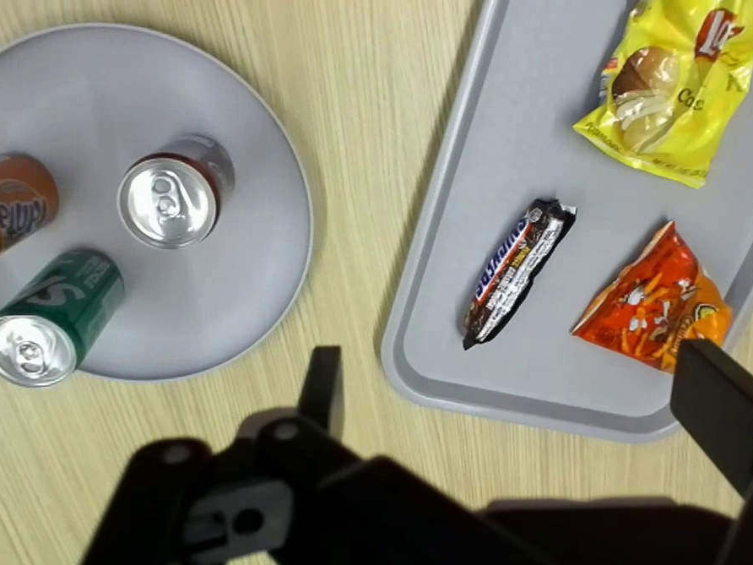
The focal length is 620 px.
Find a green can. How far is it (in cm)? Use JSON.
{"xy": [58, 312], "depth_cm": 38.1}
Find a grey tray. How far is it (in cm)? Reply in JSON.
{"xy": [430, 245], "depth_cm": 48.5}
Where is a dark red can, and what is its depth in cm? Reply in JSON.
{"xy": [172, 198], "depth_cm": 35.3}
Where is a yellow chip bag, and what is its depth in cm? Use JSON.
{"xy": [679, 92], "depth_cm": 42.8}
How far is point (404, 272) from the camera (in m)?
0.484
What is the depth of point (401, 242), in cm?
49.2
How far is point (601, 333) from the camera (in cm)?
51.1
